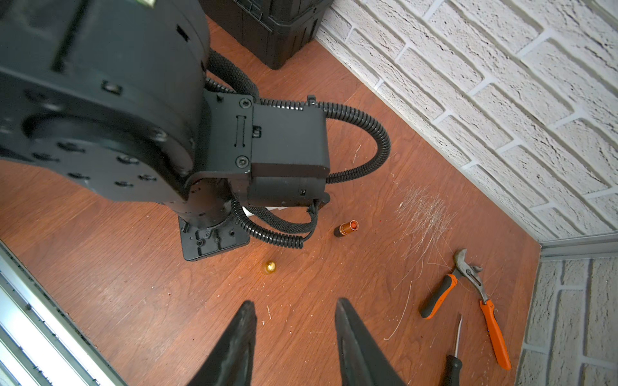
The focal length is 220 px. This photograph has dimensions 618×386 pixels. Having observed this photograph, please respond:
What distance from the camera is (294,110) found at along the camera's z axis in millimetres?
131

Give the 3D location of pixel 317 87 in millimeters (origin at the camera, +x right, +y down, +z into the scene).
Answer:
(44, -232, 528)

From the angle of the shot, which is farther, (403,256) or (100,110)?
(403,256)

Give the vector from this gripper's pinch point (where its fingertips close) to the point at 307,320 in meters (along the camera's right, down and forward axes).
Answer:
(0.014, 0.151, 0.264)

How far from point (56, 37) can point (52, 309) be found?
1.280 feet

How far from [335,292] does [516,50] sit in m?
0.52

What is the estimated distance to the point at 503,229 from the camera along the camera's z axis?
0.53 m

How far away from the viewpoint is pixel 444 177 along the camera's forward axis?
534 millimetres

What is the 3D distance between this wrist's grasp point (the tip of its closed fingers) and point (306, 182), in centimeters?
7.1

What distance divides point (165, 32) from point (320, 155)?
0.09 m

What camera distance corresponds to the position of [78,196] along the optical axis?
334 millimetres

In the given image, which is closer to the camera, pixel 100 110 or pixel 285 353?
pixel 100 110

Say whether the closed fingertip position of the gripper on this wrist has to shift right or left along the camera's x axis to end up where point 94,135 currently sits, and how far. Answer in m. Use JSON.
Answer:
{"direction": "left", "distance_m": 0.068}

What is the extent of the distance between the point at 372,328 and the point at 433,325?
5.07 inches

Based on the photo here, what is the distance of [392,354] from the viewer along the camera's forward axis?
374mm

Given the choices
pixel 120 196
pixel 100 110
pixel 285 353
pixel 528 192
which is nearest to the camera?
pixel 100 110

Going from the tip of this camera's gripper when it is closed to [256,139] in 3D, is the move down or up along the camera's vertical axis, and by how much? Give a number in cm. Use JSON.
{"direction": "up", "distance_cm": 7.7}

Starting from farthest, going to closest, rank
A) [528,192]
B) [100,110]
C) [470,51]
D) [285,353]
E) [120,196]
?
1. [528,192]
2. [470,51]
3. [285,353]
4. [120,196]
5. [100,110]

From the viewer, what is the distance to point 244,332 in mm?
74

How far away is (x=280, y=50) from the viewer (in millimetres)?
467

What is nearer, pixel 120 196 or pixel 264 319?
pixel 120 196

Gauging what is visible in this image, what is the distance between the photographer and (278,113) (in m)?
0.13

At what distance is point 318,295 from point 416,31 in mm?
541

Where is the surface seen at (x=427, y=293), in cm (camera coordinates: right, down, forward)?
(25.3, 18.9, 42.5)

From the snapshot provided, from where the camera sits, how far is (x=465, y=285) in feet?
1.48

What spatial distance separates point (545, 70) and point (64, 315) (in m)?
0.83

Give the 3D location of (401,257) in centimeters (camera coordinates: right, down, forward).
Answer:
(20.6, 12.7, 43.6)
